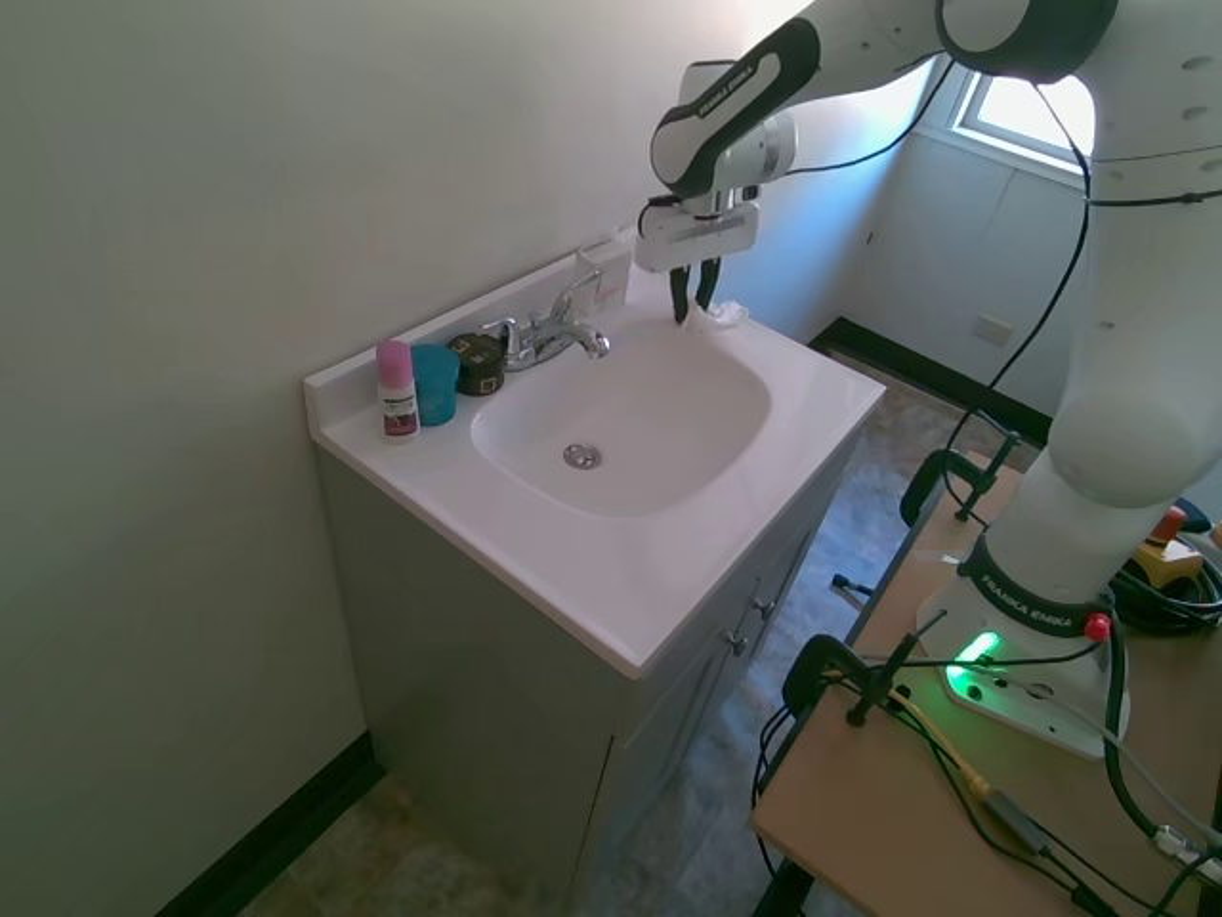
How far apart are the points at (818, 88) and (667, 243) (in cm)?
32.4
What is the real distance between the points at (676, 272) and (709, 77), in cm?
25.1
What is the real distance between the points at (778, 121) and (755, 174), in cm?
6.3
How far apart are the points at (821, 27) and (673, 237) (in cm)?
35.8
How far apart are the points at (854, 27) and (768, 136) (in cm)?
19.6
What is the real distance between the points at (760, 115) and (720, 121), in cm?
4.9
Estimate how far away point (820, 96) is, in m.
0.727
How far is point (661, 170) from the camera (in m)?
0.860
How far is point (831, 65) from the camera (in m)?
0.692
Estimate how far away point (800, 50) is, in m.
0.690
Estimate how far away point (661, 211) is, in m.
0.991
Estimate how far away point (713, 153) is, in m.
0.807
